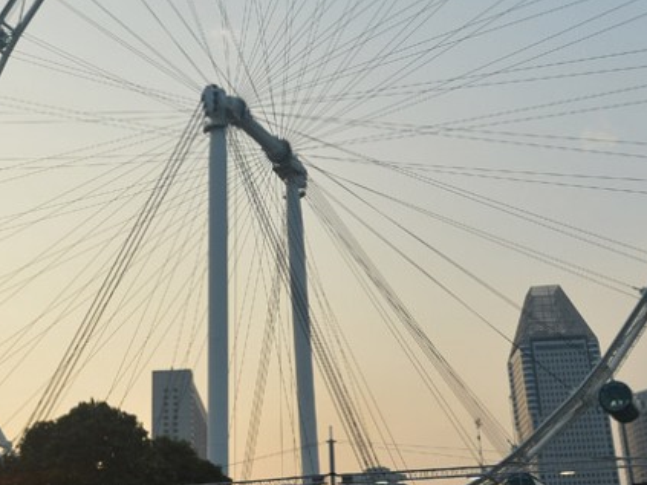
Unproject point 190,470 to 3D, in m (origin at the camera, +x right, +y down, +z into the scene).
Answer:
(-7.78, 13.27, 56.56)

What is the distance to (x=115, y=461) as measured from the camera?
5423 cm

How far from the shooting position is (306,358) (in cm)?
5193

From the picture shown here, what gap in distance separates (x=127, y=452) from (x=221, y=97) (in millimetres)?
20508

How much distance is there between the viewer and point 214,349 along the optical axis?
5055 cm

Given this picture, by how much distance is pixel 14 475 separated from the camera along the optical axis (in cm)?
5358

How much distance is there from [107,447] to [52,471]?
10.8ft

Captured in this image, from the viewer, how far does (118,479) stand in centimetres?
5327

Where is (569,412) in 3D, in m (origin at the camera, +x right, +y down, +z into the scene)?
(11.09, 7.72, 45.11)

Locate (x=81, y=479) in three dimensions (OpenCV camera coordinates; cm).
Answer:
(-1327, 1301, 5297)

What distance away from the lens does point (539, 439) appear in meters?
45.8

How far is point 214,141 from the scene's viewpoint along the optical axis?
5355 centimetres

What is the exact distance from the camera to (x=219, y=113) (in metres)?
53.4

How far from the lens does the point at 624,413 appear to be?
41791mm
